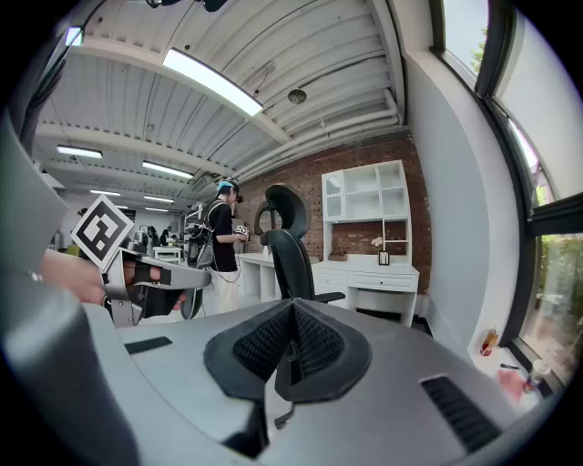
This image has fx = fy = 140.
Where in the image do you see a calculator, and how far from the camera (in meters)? There isn't a calculator in this view.
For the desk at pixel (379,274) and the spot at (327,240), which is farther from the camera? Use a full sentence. In terms of distance to the camera, between the desk at pixel (379,274) and the spot at (327,240) the larger belongs to the spot at (327,240).
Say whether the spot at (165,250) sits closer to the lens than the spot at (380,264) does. no
